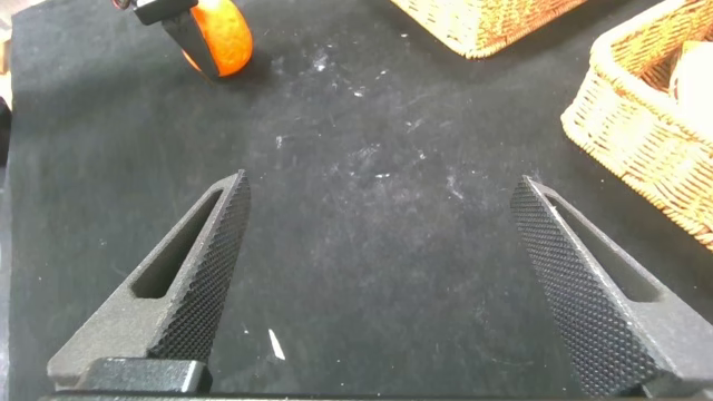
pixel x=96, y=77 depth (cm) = 44.8
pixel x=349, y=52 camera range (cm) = 37.9
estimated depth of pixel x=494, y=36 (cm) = 33.0
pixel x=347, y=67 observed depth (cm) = 36.7
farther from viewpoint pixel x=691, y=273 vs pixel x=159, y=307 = pixel x=691, y=273
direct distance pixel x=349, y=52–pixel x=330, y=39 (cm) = 3.5
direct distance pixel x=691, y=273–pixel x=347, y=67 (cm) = 31.6
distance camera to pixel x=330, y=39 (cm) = 39.6
